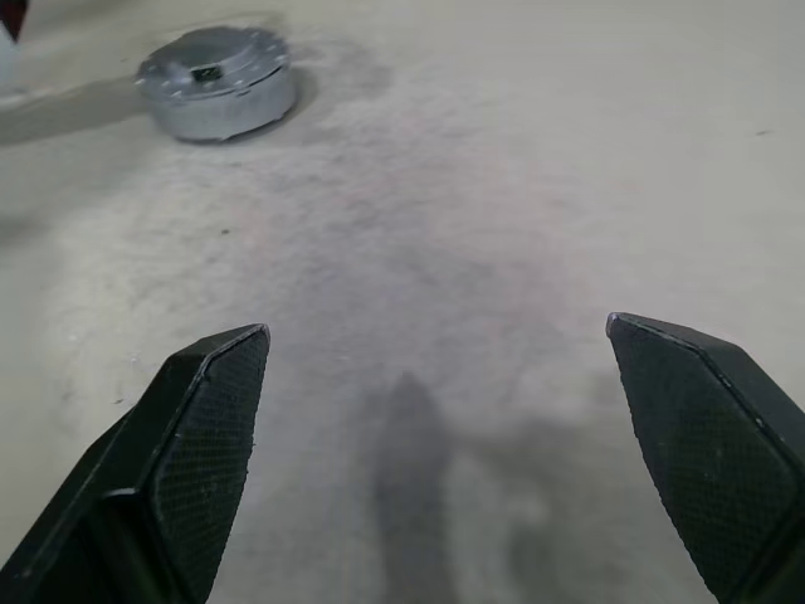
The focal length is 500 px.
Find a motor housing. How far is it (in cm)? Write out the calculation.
Location: (218, 83)
Edge pixels: (146, 106), (290, 58)
Apparent size = √((290 − 146)² + (106 − 58)²) = 152 px
True size ≈ 8.7 cm
Distance = focal length × true size / apparent size = 500 × 8.7 / 152 = 28.6 cm
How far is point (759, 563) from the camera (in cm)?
6.1
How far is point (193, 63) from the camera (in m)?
0.273
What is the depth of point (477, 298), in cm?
19.3
